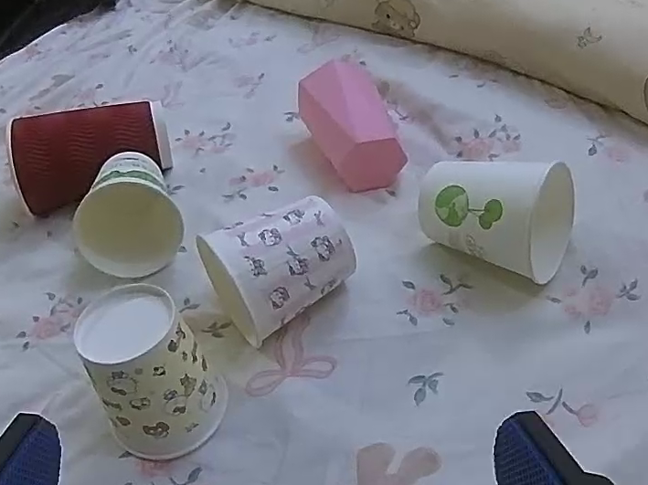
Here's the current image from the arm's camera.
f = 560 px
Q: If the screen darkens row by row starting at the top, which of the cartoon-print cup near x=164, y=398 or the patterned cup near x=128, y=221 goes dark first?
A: the patterned cup
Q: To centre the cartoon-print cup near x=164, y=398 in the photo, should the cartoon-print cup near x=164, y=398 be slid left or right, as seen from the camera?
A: right
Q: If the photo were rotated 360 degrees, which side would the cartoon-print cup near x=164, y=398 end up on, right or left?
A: left
